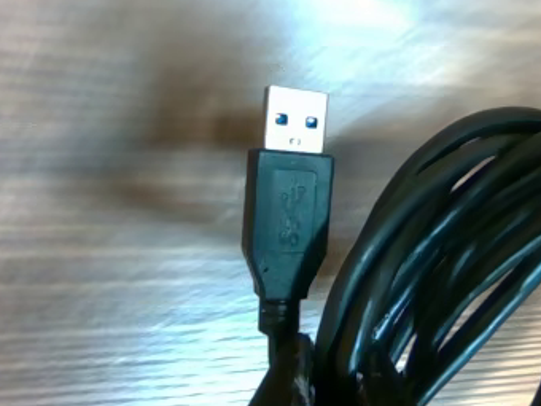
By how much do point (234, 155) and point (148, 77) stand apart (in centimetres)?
2.9

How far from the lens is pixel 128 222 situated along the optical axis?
14.4cm

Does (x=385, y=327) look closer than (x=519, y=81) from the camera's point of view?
Yes

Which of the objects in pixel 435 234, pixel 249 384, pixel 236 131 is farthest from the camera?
pixel 249 384

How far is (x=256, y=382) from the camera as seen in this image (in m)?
0.160

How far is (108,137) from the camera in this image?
0.138 meters

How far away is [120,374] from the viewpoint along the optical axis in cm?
15.6

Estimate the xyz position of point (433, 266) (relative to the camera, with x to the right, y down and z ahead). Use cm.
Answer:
(3.2, 1.2, 9.7)

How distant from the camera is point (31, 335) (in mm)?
151

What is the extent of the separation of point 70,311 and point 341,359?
0.092 metres

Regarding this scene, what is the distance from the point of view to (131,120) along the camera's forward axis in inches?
5.41

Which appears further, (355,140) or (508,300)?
(355,140)

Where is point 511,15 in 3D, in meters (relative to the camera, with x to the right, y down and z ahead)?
(0.068, -0.053, 0.135)

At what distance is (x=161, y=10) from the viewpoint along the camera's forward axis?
131 millimetres

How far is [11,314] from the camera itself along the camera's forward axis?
0.149m

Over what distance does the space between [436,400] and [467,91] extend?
101 mm

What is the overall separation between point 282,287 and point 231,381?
0.073m

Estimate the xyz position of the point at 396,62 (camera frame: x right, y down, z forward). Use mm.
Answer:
(35, -38, 137)

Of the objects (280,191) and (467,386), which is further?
(467,386)

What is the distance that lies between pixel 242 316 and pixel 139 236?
0.037m

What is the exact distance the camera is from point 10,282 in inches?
5.78

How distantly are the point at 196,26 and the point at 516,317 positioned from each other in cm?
13.2

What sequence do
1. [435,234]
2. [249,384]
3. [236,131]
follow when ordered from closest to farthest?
[435,234] < [236,131] < [249,384]
